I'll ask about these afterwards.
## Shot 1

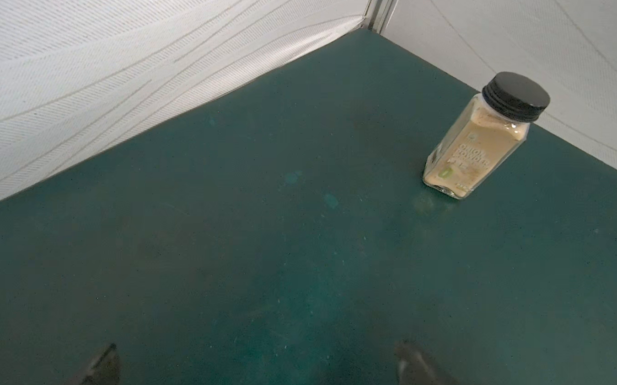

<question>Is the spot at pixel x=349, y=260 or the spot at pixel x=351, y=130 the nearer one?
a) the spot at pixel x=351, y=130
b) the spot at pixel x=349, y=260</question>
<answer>b</answer>
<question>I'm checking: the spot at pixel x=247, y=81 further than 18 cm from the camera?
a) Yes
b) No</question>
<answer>a</answer>
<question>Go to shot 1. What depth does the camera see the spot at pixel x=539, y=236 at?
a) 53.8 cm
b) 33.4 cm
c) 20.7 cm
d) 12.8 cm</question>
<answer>b</answer>
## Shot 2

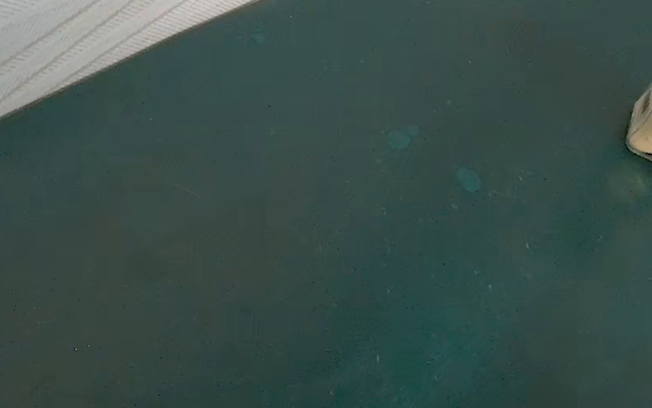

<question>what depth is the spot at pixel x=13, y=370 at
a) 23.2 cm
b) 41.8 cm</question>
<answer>a</answer>
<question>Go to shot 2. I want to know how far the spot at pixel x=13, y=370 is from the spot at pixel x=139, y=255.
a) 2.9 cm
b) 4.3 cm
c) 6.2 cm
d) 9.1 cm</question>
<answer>c</answer>
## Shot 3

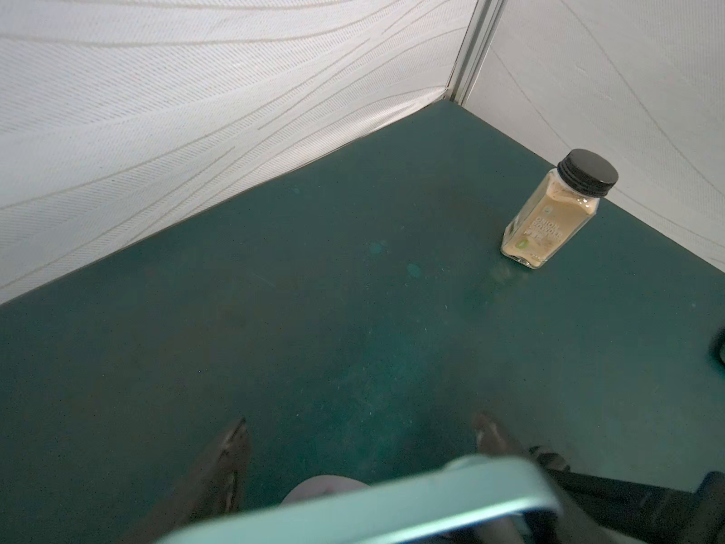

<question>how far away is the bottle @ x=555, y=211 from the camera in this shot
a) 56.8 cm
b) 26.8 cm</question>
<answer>b</answer>
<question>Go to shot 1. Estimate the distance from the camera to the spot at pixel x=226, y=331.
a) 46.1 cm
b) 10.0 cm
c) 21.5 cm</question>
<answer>c</answer>
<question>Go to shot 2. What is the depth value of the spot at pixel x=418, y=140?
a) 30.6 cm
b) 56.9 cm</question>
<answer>a</answer>
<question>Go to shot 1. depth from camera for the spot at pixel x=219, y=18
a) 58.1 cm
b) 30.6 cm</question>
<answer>b</answer>
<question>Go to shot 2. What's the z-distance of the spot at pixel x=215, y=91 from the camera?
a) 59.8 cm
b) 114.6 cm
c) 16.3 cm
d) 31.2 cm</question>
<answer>d</answer>
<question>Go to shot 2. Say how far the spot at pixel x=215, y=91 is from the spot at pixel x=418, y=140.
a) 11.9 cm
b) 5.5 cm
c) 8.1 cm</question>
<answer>a</answer>
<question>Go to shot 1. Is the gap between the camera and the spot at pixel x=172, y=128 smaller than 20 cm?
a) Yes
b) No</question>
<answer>b</answer>
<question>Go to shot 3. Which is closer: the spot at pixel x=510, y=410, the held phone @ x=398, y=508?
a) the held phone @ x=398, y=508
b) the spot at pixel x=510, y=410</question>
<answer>a</answer>
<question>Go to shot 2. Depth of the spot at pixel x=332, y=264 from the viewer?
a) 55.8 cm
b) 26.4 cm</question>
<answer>b</answer>
